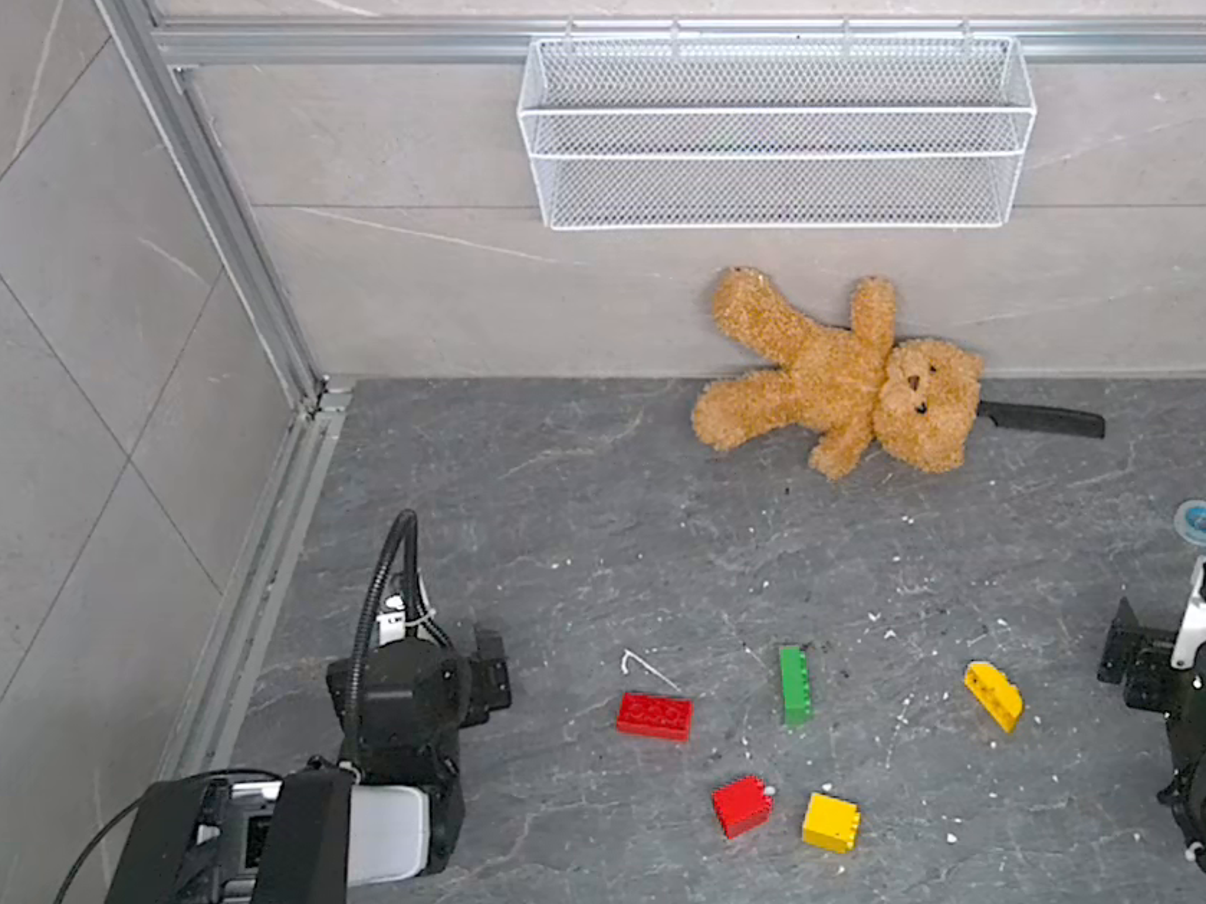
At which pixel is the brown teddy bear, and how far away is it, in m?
(857, 385), 1.134 m
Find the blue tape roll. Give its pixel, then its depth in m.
(1200, 523), 1.103 m
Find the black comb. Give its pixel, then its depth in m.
(1051, 420), 1.196 m
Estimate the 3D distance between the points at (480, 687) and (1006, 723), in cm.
46.7
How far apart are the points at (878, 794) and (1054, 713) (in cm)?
18.4
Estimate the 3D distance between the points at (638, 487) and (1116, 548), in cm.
50.6
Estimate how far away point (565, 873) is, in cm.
87.6
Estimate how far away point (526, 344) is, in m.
1.237
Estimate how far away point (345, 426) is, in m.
1.201
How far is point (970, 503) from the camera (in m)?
1.119
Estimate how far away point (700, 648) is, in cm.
100.8
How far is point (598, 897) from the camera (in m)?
0.860
